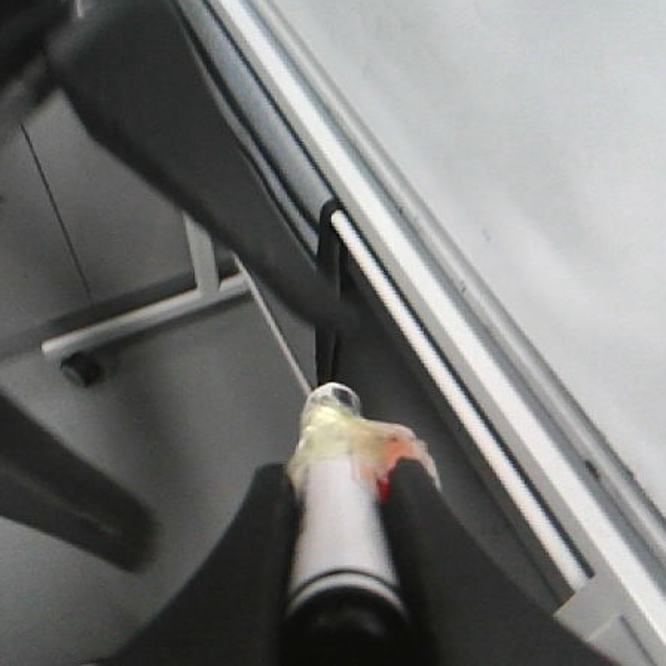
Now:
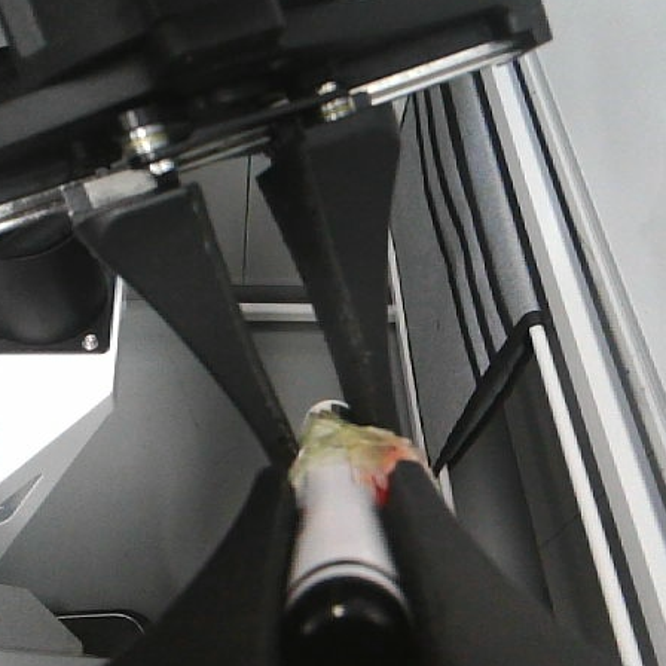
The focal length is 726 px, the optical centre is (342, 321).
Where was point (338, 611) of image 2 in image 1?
moved
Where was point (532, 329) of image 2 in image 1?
[333, 218]
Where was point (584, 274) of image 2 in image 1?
[348, 142]
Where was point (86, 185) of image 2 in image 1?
out of view
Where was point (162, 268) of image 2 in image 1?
moved
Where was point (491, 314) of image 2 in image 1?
[300, 223]
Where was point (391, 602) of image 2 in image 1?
on the gripper
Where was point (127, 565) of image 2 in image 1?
[76, 617]
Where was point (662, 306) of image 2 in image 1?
[403, 135]
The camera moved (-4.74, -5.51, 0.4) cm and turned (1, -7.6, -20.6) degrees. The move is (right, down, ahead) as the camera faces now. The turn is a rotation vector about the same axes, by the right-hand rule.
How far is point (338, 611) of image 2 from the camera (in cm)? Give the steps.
Same point in image 1: it moved, so can't triangulate
Depth by eye ≈ 8.0 cm
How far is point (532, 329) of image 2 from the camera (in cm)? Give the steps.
Same point in image 1: (333, 218)
Lens distortion: small
Without the rotation = (333, 218) rotated by (-1, 7.6, 20.6) degrees = (463, 250)
Disparity in y = 250 − 329 = -79 px
Pixels from centre = 250 − 321 = -71 px
Depth = (focal length × move down − pixels from centre × move ahead) ÷ disparity = (726 × (-5.51) − (-71) × 0.4) ÷ (-79) = (-4000.26 − (-28.4)) ÷ (-79) = -3971.86 ÷ (-79) = 50.3 cm
